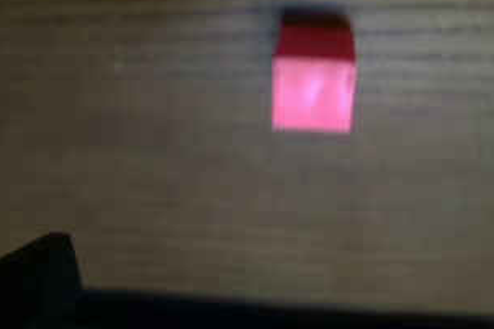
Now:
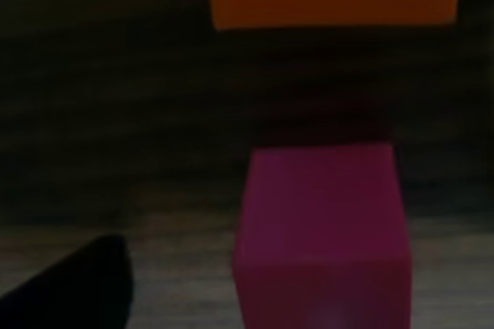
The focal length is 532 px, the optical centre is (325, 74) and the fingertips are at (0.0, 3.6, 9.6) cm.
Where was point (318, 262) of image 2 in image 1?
[311, 60]
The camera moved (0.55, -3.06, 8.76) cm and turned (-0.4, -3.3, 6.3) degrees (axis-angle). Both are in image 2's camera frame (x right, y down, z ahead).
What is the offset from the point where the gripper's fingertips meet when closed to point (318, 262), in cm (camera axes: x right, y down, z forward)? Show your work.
In image 1: (311, 60)
Lens distortion: small
With the camera's turn undone = (311, 60) rotated by (0.4, 3.3, -6.3) degrees = (340, 56)
Disparity in y = 56 - 262 = -206 px
Pixels from centre = 56 - 74 = -18 px
Depth = (focal length * move down - pixels from centre * move ahead) / disparity = (532 * (-3.06) - (-18) * 8.76) / (-206) = (-1627.92 - (-157.68)) / (-206) = -1470.24 / (-206) = 7.1 cm
Right of the camera = (x - centre x) * depth / focal length = (318 - 325) * 7.1 / 532 = -0.1 cm
Down from the camera = (y - centre y) * depth / focal length = (262 - 74) * 7.1 / 532 = 2.5 cm
From the fingertips = (right, down, depth) - fingertips = (-0.1, 2.5, 7.1) - (0.0, 3.6, 9.6) = (-0.1, -1.1, -2.5) cm
Is that point where the fingertips would close? no
